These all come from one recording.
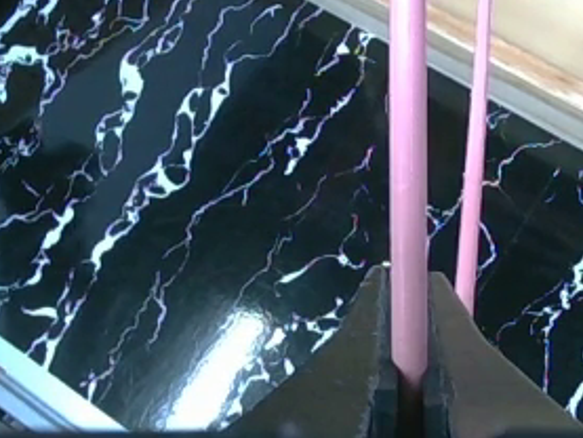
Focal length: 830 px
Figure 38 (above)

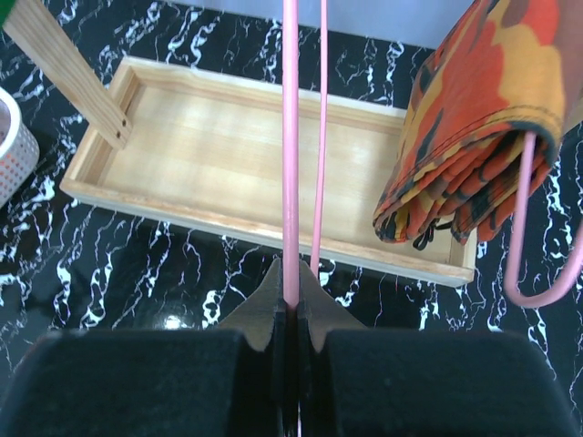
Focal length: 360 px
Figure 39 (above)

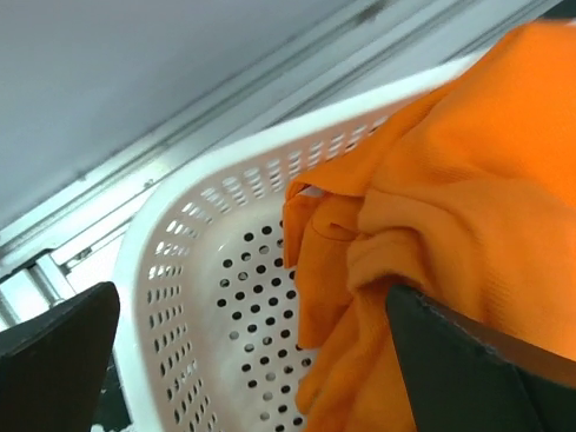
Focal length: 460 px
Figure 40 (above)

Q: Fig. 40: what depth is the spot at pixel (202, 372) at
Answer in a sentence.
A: The spot at pixel (202, 372) has a depth from the camera of 26.9 centimeters.
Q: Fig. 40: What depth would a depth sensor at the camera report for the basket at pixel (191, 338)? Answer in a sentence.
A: The basket at pixel (191, 338) has a depth from the camera of 27.3 centimeters.
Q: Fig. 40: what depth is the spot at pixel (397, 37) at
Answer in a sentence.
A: The distance from the camera to the spot at pixel (397, 37) is 32.4 centimeters.
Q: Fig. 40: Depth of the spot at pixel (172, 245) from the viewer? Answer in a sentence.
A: Along the camera's viewing axis, the spot at pixel (172, 245) is 25.2 centimeters out.
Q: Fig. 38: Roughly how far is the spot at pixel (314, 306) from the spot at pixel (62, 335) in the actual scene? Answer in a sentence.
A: The Euclidean distance from the spot at pixel (314, 306) to the spot at pixel (62, 335) measures 15.2 centimeters.
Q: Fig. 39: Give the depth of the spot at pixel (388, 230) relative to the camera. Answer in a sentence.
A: The spot at pixel (388, 230) is at a depth of 40.0 centimeters.
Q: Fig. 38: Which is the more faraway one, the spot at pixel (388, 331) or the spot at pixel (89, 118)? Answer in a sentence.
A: Comparing the spot at pixel (89, 118) and the spot at pixel (388, 331), the more distant object is the spot at pixel (89, 118).
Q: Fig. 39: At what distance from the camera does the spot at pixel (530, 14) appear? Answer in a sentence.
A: From where the picture was taken, the spot at pixel (530, 14) is about 20.6 centimeters away.
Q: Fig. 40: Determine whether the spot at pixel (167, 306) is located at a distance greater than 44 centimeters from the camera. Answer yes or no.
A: no
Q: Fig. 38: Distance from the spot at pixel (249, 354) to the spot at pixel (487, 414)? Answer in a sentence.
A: The vector from the spot at pixel (487, 414) to the spot at pixel (249, 354) has a length of 41.4 centimeters.
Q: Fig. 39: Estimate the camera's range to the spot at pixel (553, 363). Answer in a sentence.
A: The image puts the spot at pixel (553, 363) at a depth of 46.2 centimeters.
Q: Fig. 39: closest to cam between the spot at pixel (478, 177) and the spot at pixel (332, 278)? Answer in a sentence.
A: Looking at the spot at pixel (478, 177) and the spot at pixel (332, 278), what sits nearer the lens is the spot at pixel (478, 177).
